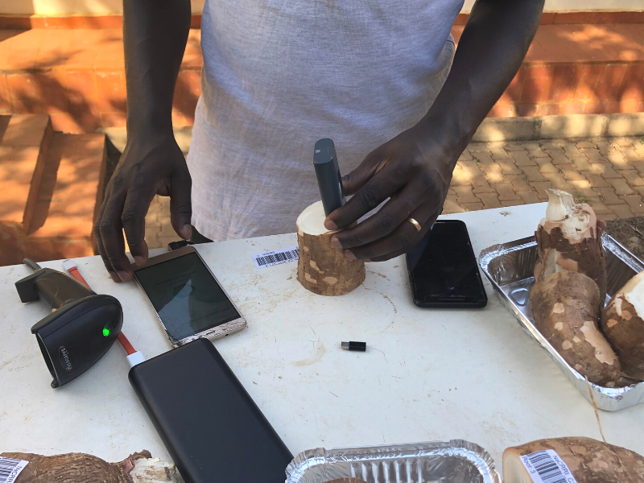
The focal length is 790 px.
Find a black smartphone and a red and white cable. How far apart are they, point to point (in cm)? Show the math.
Black smartphone: at (187, 297), depth: about 87.9 cm
Red and white cable: at (121, 336), depth: about 84.0 cm
Offset across the image: about 7.5 cm
Depth offset = 87.9 - 84.0 = 3.9 cm
Distance = sqrt(offset across the image^2 + depth offset^2) = sqrt(7.5^2 + 3.9^2) = 8.5 cm
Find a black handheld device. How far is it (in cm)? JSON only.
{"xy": [70, 321], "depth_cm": 77.9}
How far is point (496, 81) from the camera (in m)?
0.887
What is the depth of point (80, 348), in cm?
78.3
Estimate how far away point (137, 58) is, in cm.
94.7
